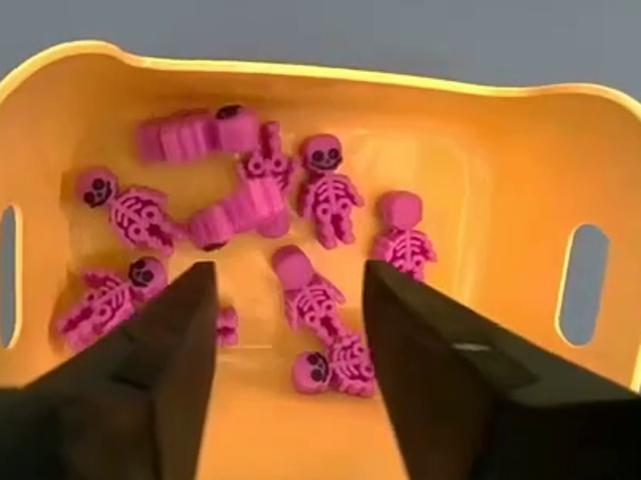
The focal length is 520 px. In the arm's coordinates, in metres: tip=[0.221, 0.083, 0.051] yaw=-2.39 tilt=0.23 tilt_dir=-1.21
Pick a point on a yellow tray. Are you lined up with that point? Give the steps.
Yellow tray: pixel (535, 161)
Spot straight below the gripper: (267, 241)
Error right in the picture ≈ 0.074 m
Error up in the picture ≈ 0.025 m
Picture right, in the arm's axes = (cos(yaw), sin(yaw)) = (cos(-2.39), sin(-2.39)) = (-0.731, -0.683)
Picture up, in the arm's axes = (-sin(yaw), cos(yaw)) = (0.683, -0.731)
Move = error right × picture right + error up × picture up = 0.074 × (-0.731, -0.683) + 0.025 × (0.683, -0.731) = (-0.037, -0.069) m
Target = tip + move = (0.221, 0.083) + (-0.037, -0.069) = (0.184, 0.014) m
Length of the move = √((-0.037)² + (-0.069)²) = 0.078 m
Lined up (within 0.02 m)? 0.078 ≥ 0.02, so no
